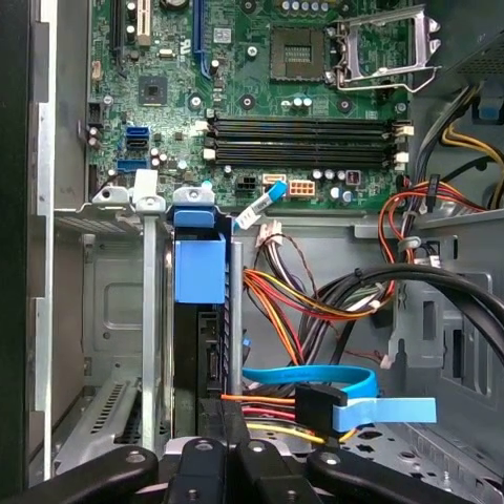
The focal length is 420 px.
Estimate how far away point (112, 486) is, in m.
0.094
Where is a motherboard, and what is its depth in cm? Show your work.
Position in the image: (212, 93)
Endpoints: (88, 105), (407, 105)
Size in pixels = 407 - 88 = 319 px
Real size ≈ 24.1 cm
Depth = focal length * real size / size in pixels = 420 * 24.1 / 319 = 31.7 cm
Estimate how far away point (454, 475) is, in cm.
20.9
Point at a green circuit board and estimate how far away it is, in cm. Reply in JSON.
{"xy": [240, 37], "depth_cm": 31.4}
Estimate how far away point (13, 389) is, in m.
0.154
